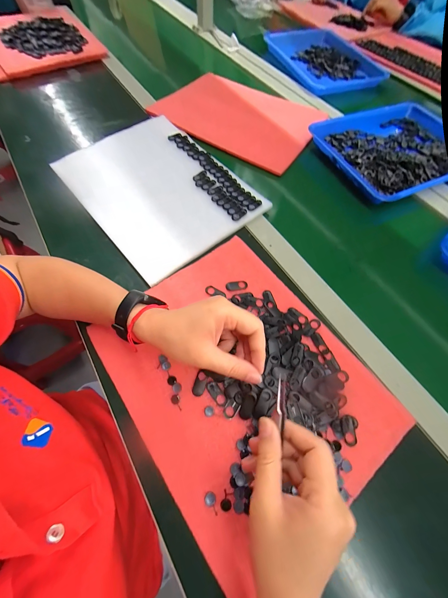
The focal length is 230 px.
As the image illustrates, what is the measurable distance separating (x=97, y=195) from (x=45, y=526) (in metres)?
0.48

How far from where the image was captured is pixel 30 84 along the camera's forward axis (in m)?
0.59

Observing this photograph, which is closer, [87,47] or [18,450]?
[18,450]

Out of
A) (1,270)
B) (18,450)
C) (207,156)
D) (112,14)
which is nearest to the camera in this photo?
(18,450)

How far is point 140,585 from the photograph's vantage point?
31.5 cm

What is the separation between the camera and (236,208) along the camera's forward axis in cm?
40.3

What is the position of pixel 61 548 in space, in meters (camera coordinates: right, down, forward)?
(-0.123, 0.189, 0.175)

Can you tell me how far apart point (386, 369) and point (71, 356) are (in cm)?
102.6

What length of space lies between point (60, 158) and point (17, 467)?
1.642 feet

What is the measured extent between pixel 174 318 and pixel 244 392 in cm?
12.7

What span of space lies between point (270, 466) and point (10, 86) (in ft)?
3.19

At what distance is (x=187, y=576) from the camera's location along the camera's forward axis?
0.25 meters

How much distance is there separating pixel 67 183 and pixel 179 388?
0.44 meters

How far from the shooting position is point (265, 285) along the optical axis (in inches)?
13.39

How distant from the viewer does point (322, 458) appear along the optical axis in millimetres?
173

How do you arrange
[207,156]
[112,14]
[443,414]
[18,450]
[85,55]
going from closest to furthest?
1. [18,450]
2. [443,414]
3. [207,156]
4. [85,55]
5. [112,14]

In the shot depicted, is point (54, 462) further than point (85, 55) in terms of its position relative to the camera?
No

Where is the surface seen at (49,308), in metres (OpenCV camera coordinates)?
(-0.214, 0.012, 0.283)

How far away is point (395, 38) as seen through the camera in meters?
0.83

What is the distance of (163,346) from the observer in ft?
0.70

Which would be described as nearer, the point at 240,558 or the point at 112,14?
the point at 240,558

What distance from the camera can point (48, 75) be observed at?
1.949 feet

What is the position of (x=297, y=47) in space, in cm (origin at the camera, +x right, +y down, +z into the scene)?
(24.6, -83.8, 76.9)
